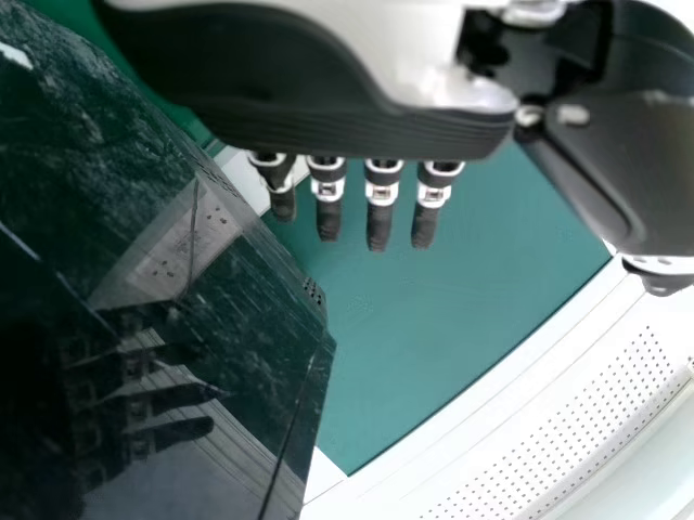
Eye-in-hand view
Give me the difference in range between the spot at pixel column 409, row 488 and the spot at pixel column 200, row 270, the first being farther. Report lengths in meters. ~0.515 m
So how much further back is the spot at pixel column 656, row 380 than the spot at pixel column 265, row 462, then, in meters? ~0.553 m
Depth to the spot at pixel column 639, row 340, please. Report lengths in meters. ~0.659 m
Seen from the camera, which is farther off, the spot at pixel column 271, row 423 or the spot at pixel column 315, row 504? The spot at pixel column 315, row 504
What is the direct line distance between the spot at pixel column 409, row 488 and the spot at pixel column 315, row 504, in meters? ~0.175 m
